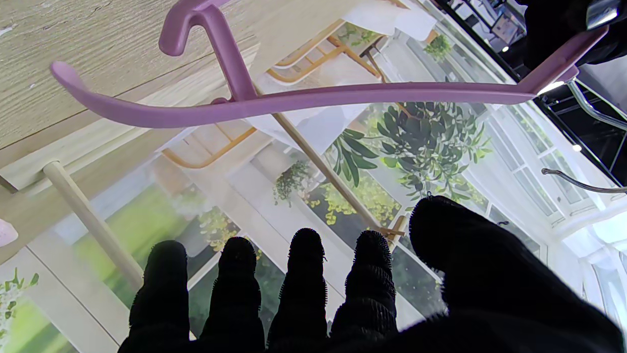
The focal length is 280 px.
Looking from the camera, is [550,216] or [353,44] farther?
[550,216]

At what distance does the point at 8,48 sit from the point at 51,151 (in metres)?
0.12

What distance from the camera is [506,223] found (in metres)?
0.74

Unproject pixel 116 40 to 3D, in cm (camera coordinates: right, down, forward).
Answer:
(-16.6, -11.4, 22.3)

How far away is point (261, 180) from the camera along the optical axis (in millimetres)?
552

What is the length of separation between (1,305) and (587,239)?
1.34 metres

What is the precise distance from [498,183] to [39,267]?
3.333 feet

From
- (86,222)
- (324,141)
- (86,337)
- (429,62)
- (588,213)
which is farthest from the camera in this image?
(588,213)

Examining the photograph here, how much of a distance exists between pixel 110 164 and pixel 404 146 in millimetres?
624

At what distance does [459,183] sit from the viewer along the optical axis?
29.24 inches

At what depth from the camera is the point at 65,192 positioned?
0.831 ft

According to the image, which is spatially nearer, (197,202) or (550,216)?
(197,202)

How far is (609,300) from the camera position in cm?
77.7

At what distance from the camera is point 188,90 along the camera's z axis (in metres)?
0.36

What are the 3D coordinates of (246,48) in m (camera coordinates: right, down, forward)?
(-0.101, -0.191, 0.410)

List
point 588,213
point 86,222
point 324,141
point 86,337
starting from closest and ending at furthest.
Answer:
1. point 86,222
2. point 86,337
3. point 324,141
4. point 588,213

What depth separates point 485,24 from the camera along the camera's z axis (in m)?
3.48

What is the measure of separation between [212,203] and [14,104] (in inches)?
13.12

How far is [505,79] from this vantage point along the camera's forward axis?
0.85m

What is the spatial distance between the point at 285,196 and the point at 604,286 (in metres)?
0.93

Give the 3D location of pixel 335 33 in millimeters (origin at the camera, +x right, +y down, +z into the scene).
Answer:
(54, -353, 688)

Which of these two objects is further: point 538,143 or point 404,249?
point 538,143

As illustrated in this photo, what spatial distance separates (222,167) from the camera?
53.6 centimetres
